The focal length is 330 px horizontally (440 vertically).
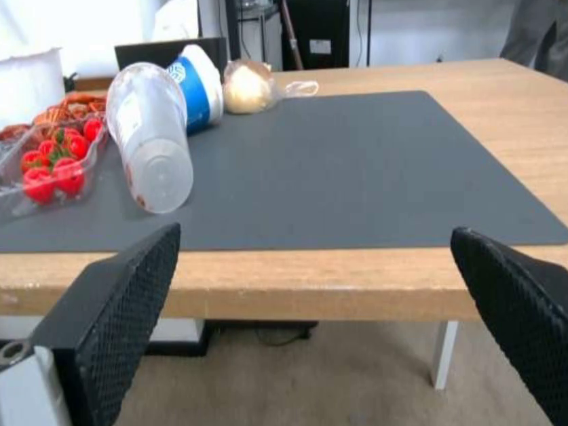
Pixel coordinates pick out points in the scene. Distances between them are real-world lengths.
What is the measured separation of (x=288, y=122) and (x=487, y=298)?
1.312ft

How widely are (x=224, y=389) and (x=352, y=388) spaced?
1.355ft

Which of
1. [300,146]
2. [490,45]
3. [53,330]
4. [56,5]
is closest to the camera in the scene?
[53,330]

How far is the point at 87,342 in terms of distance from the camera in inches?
2.54

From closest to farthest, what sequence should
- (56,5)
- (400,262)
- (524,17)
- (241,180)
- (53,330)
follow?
(53,330), (400,262), (241,180), (56,5), (524,17)

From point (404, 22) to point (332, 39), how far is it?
61.3 cm

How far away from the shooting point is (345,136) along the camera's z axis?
40.8cm

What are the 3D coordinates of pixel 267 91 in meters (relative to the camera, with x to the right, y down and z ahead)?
(-0.026, -0.147, 0.531)

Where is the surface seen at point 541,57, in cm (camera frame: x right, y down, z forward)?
(154.8, -69.9, 194.8)

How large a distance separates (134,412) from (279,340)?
1.658 feet

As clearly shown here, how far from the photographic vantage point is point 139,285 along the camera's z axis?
0.083 meters

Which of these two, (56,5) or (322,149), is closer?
(322,149)

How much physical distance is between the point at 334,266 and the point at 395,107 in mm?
330

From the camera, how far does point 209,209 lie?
0.296m

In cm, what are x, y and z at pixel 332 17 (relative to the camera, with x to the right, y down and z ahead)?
(37.2, -113.4, 254.0)

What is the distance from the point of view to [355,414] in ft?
3.198

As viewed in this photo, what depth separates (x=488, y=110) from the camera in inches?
16.96

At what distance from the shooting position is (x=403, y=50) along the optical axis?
272.9 cm

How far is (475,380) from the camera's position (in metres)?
1.025

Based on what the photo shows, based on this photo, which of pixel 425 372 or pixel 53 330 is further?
pixel 425 372

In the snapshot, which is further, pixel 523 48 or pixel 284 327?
pixel 523 48

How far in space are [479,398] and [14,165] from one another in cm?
118.1

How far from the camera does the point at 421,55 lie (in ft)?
8.967
